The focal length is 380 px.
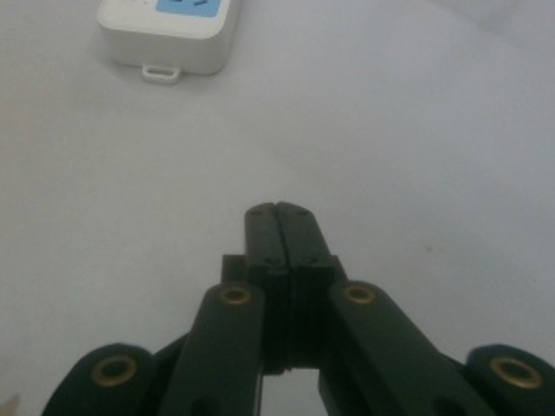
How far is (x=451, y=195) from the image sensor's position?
201 mm

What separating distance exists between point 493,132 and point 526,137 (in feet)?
0.058

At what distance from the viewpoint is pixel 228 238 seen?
182 mm

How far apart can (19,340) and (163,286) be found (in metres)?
0.066

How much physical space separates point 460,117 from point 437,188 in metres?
0.050

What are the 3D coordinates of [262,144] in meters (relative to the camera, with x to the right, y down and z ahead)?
(-0.008, -0.034, 0.204)

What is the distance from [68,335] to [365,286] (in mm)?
141

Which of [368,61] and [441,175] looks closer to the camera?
[441,175]

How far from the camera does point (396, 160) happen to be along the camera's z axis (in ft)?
0.678

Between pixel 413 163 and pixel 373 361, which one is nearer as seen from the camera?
pixel 373 361

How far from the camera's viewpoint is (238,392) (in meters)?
0.051

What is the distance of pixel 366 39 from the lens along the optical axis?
24.0cm

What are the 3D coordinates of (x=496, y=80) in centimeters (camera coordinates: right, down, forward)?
(12.9, -7.5, 23.4)

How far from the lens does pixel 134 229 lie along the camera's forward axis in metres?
0.179

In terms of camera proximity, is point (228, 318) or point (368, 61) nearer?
point (228, 318)

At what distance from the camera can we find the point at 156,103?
210 mm

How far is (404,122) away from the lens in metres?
0.217

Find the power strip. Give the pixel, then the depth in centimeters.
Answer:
[165, 33], 19.3 centimeters
